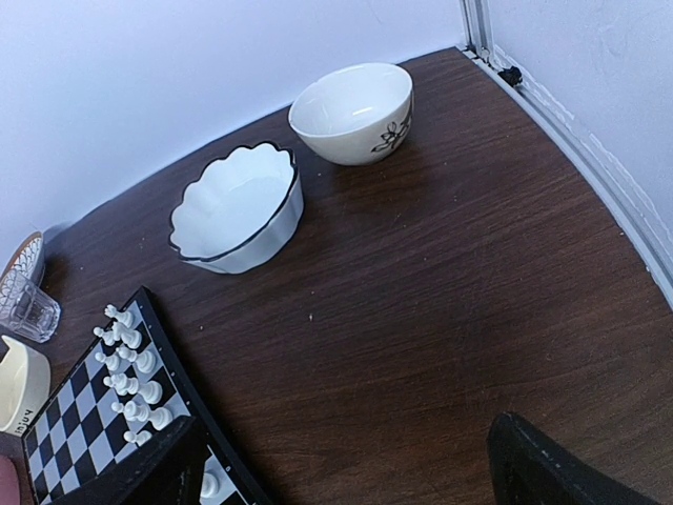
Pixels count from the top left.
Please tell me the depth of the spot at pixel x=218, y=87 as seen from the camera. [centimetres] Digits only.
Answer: 44.5
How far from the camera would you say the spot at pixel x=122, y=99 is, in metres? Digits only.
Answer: 0.418
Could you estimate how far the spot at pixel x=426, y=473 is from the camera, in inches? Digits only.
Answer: 7.0
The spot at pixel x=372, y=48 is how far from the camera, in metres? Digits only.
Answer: 0.439
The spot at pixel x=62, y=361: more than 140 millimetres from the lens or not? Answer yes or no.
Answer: yes
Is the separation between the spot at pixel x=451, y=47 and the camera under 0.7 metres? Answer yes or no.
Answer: yes
